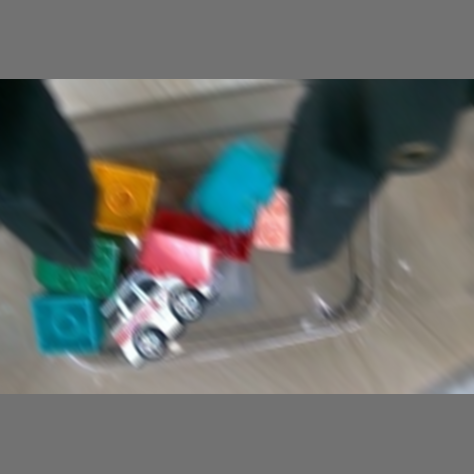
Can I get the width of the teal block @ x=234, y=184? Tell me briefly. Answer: The breadth of the teal block @ x=234, y=184 is about 3.1 cm.
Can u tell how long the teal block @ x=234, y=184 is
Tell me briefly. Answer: Along its longest axis, the teal block @ x=234, y=184 measures 4.5 cm.
